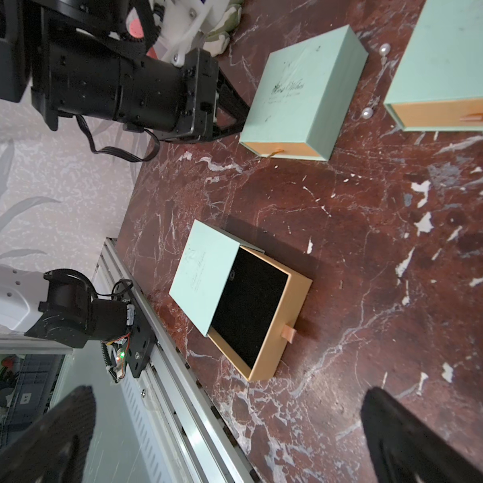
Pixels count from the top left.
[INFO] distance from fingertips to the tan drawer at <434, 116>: 19.1 cm
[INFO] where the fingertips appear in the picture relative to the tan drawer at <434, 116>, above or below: below
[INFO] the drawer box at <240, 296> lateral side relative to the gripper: right
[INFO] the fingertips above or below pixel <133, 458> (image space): above
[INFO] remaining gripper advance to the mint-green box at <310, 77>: 20.2 cm
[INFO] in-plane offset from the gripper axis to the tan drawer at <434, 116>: right: 12.7 cm / up: 7.8 cm
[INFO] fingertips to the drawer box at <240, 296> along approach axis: 15.0 cm
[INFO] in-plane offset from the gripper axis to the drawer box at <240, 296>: right: 1.3 cm / down: 7.1 cm
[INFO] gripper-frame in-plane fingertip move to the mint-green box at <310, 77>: right: 7.1 cm / up: 10.2 cm
